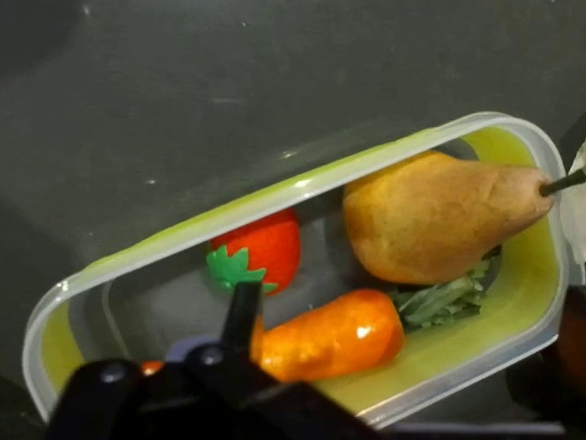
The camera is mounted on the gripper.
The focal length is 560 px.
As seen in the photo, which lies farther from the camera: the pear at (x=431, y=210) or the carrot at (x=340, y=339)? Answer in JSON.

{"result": "carrot"}

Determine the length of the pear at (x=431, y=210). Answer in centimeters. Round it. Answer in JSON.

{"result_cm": 9}

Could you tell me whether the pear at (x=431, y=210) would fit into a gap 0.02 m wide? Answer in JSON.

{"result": false}

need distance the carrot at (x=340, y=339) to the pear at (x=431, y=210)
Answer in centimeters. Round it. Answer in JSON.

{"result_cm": 8}

